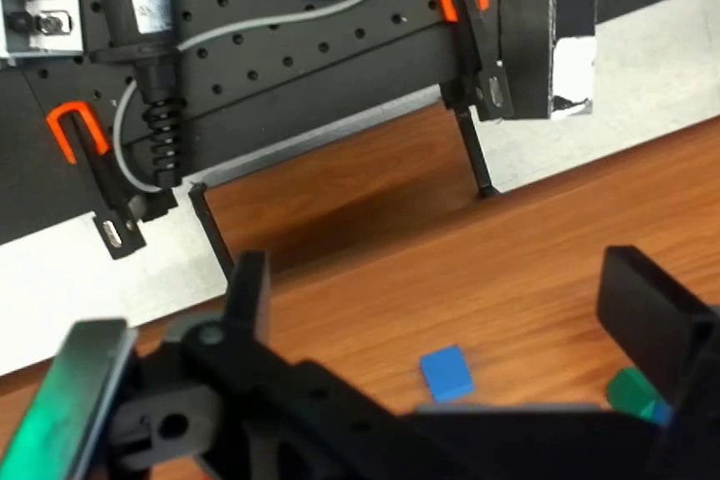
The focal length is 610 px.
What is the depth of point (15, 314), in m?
1.30
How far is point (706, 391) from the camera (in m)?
0.09
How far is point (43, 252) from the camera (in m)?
1.27
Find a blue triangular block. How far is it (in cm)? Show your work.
Pixel: (447, 375)
Endpoints: (424, 383), (468, 367)
Span in pixels = sqrt((468 - 424)^2 + (383 - 367)^2) = 47 px
Real span: about 3.3 cm
Distance = focal length * real span / span in pixels = 610 * 3.3 / 47 = 42.8 cm
